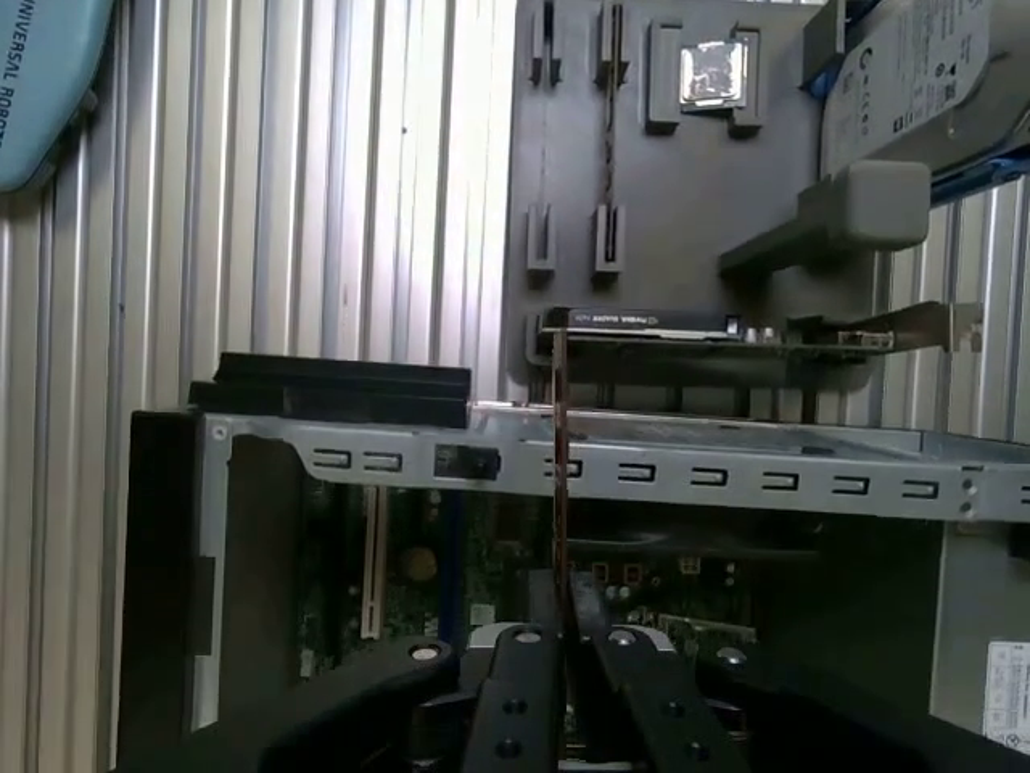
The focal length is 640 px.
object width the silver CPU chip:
3.4 cm
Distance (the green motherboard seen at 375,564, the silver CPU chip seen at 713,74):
31.8 cm
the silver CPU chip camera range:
34.0 cm
